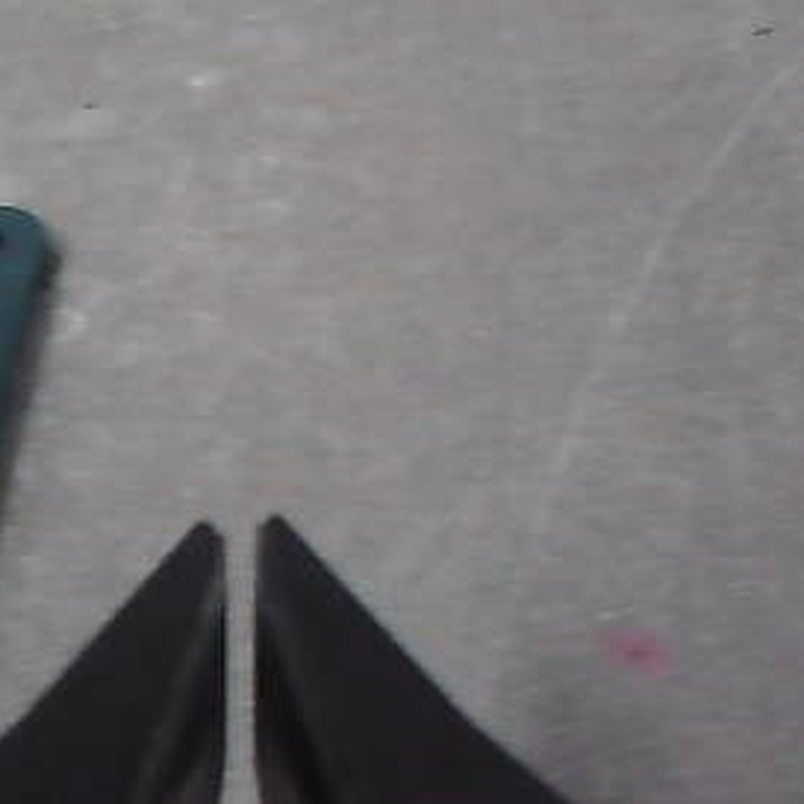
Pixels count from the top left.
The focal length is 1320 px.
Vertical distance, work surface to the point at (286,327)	0 cm
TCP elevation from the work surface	11 cm
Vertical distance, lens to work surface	21 cm
